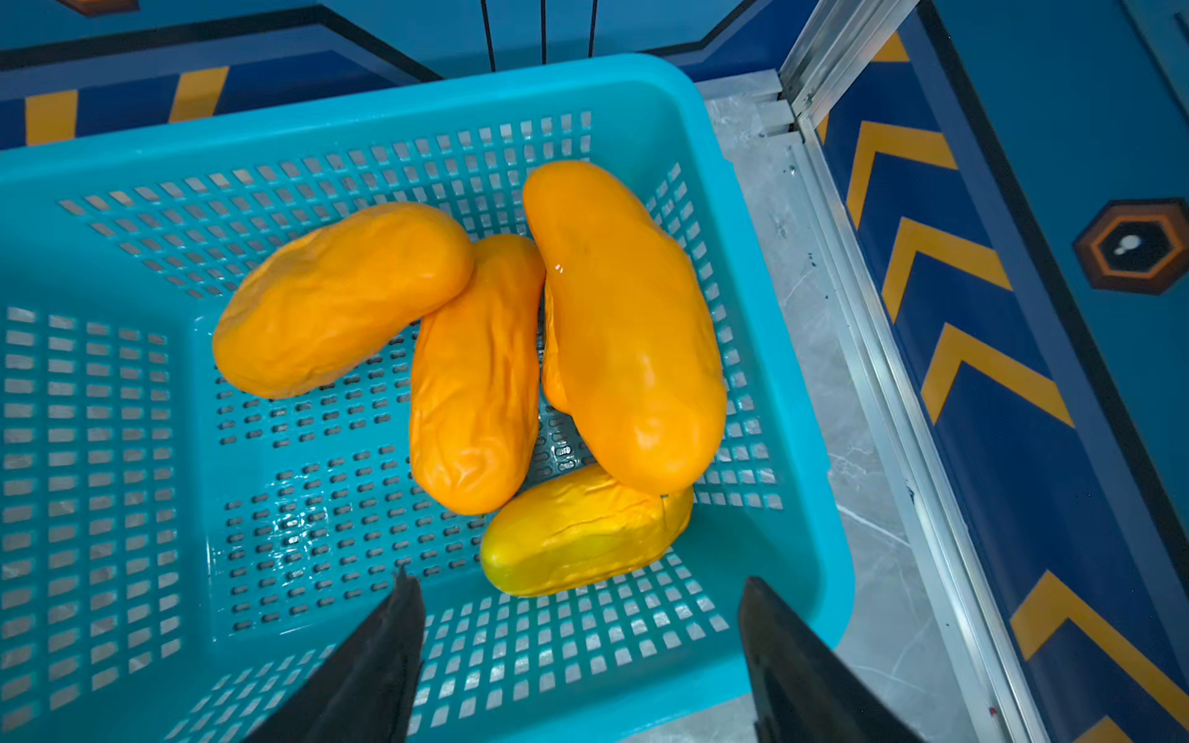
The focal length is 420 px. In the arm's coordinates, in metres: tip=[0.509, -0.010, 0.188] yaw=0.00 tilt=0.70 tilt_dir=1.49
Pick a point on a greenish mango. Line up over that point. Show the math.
Greenish mango: at (585, 535)
Spot straight below the gripper: (569, 531)
Offset right in the picture ≈ 0.008 m
Offset up in the picture ≈ -0.002 m
Picture right, in the arm's axes = (cos(yaw), sin(yaw)) = (cos(0.00), sin(0.00)) = (1.000, 0.000)
Picture up, in the arm's axes = (-sin(yaw), cos(yaw)) = (0.000, 1.000)
Move = offset right × picture right + offset up × picture up = 0.008 × (1.000, 0.000) + (-0.002) × (0.000, 1.000) = (0.008, -0.002) m
Target = tip + move = (0.509, -0.010) + (0.008, -0.002) = (0.517, -0.012) m
Distance to move = √(0.008² + (-0.002)²) = 0.008 m
Lined up before moving (within 0.02 m)? 0.008 < 0.02, so yes
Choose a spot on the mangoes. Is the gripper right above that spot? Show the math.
Mangoes: at (477, 374)
Spot straight below the gripper: (569, 531)
Offset right in the picture ≈ -0.048 m
Offset up in the picture ≈ 0.071 m
Picture right, in the arm's axes = (cos(yaw), sin(yaw)) = (cos(0.00), sin(0.00)) = (1.000, 0.000)
Picture up, in the arm's axes = (-sin(yaw), cos(yaw)) = (0.000, 1.000)
Move = offset right × picture right + offset up × picture up = -0.048 × (1.000, 0.000) + 0.071 × (0.000, 1.000) = (-0.048, 0.071) m
Target = tip + move = (0.509, -0.010) + (-0.048, 0.071) = (0.461, 0.061) m
Distance to move = √((-0.048)² + 0.071²) = 0.086 m
Lined up (within 0.02 m)? 0.086 ≥ 0.02, so no
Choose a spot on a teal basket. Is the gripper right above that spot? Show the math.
Teal basket: at (117, 361)
Spot straight below the gripper: (569, 531)
Offset right in the picture ≈ -0.240 m
Offset up in the picture ≈ 0.077 m
Picture right, in the arm's axes = (cos(yaw), sin(yaw)) = (cos(0.00), sin(0.00)) = (1.000, 0.000)
Picture up, in the arm's axes = (-sin(yaw), cos(yaw)) = (0.000, 1.000)
Move = offset right × picture right + offset up × picture up = -0.240 × (1.000, 0.000) + 0.077 × (0.000, 1.000) = (-0.240, 0.077) m
Target = tip + move = (0.509, -0.010) + (-0.240, 0.077) = (0.269, 0.067) m
Distance to move = √((-0.240)² + 0.077²) = 0.252 m
Lined up (within 0.02 m)? 0.252 ≥ 0.02, so no
